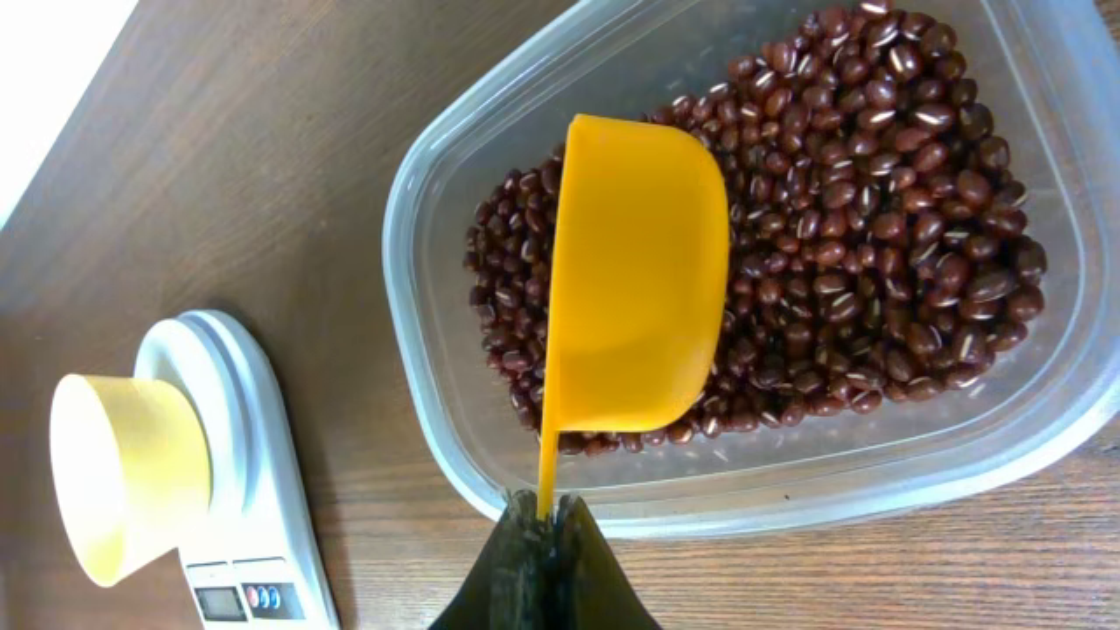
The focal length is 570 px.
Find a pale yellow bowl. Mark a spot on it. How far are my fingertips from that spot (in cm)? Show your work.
Where the fingertips would meet: at (553, 522), depth: about 9.5 cm
Pale yellow bowl: at (130, 457), depth: about 28.5 cm
Forward = object depth - fingertip depth = 28.5 - 9.5 = 19.0 cm
Right of the fingertips: about -21.5 cm
Down from the fingertips: about 3.8 cm
Total distance = sqrt(forward^2 + right^2 + down^2) = sqrt(19.0^2 + (-21.5)^2 + 3.8^2) = 28.9 cm
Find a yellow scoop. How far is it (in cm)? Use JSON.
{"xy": [639, 252], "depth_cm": 10.2}
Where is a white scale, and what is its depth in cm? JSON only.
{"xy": [251, 560], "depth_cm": 33.9}
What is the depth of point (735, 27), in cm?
12.9
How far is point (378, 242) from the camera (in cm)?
28.8
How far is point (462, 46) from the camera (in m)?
0.248
